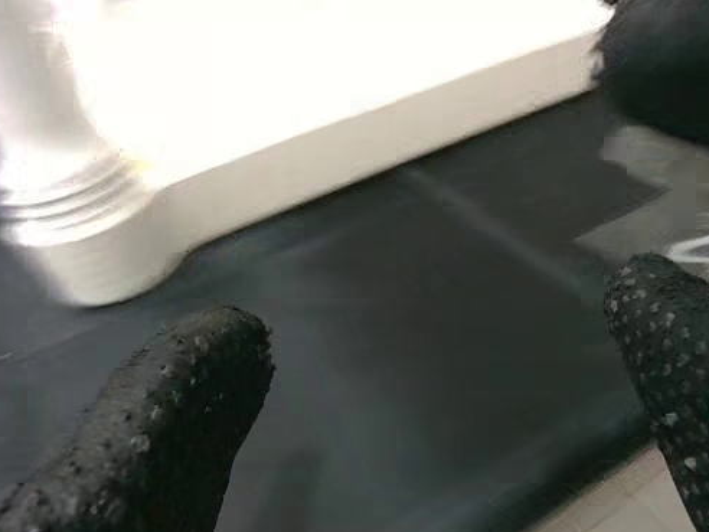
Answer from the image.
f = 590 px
camera range to the spot at [456, 278]: 24.5 cm
the spot at [489, 150] z-depth: 33.9 cm
farther from lens, the spot at [84, 335] or the spot at [469, 378]: the spot at [84, 335]
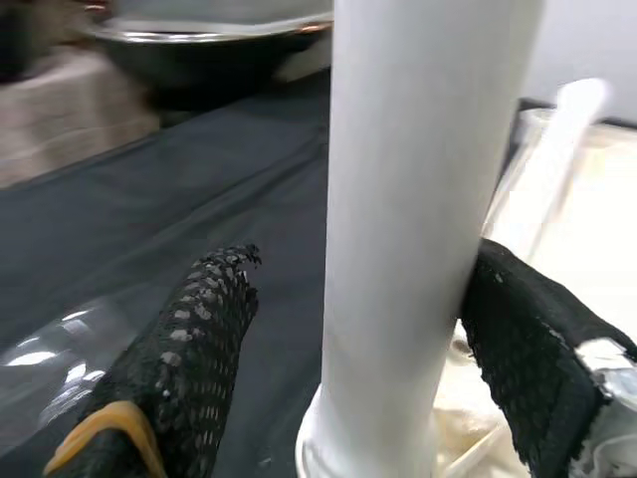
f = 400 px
camera range to the spot at [499, 315]: 7.4 cm
the spot at [487, 103] z-depth: 6.3 cm
farther from lens, the spot at [469, 38] or the spot at [133, 231]: the spot at [133, 231]
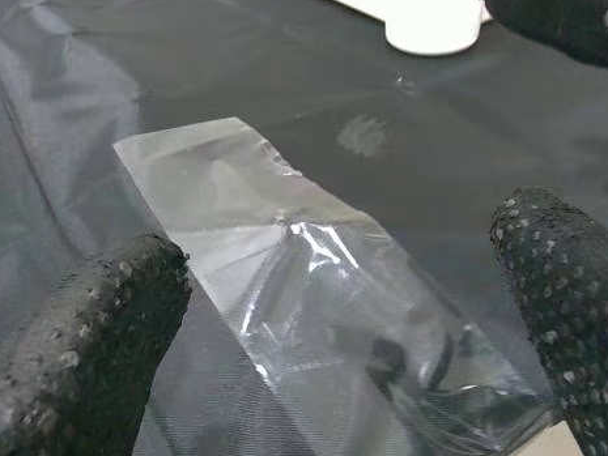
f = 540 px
camera range to the spot at [105, 407]: 7.0 cm
the spot at [179, 15] z-depth: 40.7 cm
farther from lens, the spot at [232, 417] or the spot at [128, 4]: the spot at [128, 4]
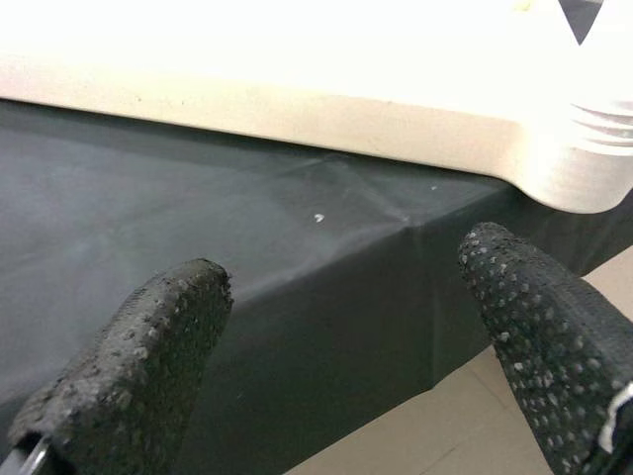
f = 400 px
camera range to the spot at [552, 131]: 20.6 cm
the spot at [586, 110] z-depth: 19.5 cm
farther from lens, the spot at [572, 96] or the spot at [522, 325]: the spot at [572, 96]
